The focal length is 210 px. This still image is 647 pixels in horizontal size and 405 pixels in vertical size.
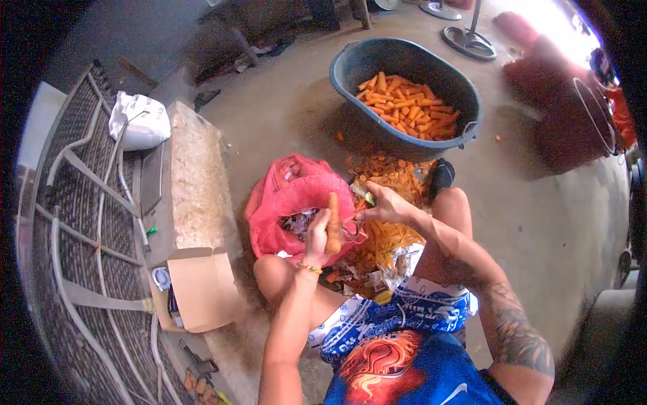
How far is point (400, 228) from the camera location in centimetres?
77.2

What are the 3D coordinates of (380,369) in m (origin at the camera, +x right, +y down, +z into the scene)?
(0.090, 0.285, 0.289)

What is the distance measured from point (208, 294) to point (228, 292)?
0.08 m

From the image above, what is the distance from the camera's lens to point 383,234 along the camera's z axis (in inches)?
29.55

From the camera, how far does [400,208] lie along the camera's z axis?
17.05 inches

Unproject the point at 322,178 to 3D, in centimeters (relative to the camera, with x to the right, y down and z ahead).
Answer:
(-3.1, -12.4, 74.5)

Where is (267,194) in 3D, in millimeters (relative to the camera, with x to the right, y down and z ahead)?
(-246, -69, 767)

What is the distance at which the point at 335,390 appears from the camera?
0.28 metres

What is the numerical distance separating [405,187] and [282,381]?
2.780 feet

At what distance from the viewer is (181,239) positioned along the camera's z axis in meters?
0.65

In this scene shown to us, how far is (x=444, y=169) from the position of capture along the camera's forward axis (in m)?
0.84

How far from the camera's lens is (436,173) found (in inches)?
33.61

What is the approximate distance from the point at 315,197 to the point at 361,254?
29.3 cm

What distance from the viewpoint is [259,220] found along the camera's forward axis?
2.450ft

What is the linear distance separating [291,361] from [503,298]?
0.41 metres

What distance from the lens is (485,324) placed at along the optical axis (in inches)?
9.26
